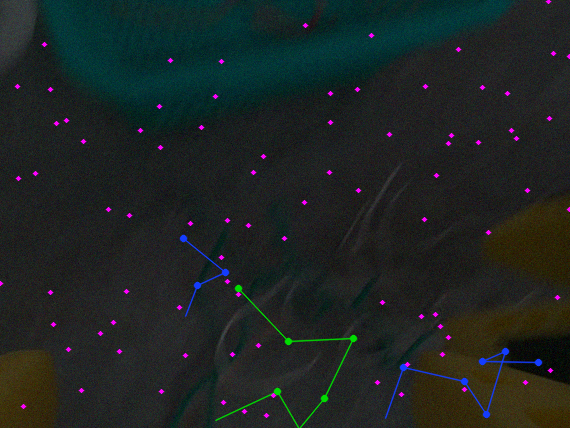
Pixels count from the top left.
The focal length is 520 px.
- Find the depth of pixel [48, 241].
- 0.28 m
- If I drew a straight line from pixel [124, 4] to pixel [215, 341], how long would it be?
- 0.24 m
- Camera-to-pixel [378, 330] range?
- 0.32 m
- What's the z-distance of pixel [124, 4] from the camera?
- 0.35 m
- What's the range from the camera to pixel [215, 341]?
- 0.29 m
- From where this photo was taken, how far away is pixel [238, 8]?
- 0.38 m
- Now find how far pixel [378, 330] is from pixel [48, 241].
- 0.20 m
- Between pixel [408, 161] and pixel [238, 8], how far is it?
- 0.17 m
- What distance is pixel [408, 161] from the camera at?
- 0.38 m
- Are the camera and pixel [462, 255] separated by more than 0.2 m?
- yep
